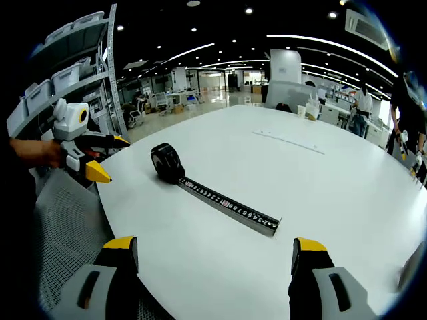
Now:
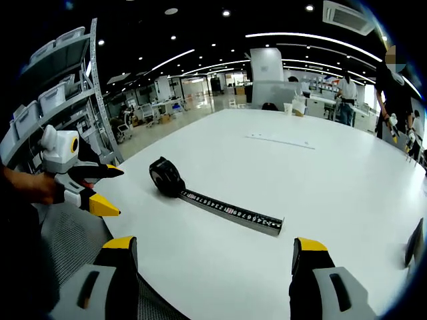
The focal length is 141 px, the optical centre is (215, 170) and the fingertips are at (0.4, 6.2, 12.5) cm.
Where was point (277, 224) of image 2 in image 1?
[273, 224]
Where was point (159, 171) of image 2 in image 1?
[160, 155]
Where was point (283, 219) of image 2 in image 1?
[280, 220]
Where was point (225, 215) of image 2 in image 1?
[221, 208]
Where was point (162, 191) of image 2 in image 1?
[161, 175]
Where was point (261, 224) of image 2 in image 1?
[256, 222]
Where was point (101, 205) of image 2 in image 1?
[95, 171]
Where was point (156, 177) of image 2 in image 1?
[157, 161]
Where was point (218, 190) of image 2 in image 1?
[218, 181]
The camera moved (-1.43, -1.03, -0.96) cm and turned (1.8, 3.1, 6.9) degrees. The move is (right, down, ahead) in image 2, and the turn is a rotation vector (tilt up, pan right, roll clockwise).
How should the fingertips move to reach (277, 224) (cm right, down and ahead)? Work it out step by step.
Same point in image 1: (273, 224)
Lens distortion: too large to triangulate
Depth by eye ~ 21.3 cm
Right of the camera ~ 10.5 cm
Down from the camera ~ 9.4 cm
From the fingertips = (right, down, depth) - fingertips = (10.5, 9.4, 21.3) - (0.4, 6.2, 12.5) = (10.1, 3.2, 8.8) cm
Between the fingers? no
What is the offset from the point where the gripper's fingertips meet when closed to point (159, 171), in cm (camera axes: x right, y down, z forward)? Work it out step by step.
Same point in image 1: (160, 155)
Lens distortion: small
Without the rotation = (160, 155) rotated by (-1.8, -3.1, -6.9) degrees = (150, 166)
Disparity in x = 150 - 159 = -9 px, too small to triangulate
Depth by eye ~ 30.2 cm
Right of the camera ~ -12.8 cm
Down from the camera ~ 0.3 cm
From the fingertips = (right, down, depth) - fingertips = (-12.8, 0.3, 30.2) - (0.4, 6.2, 12.5) = (-13.2, -5.9, 17.7) cm
Between the fingers? no
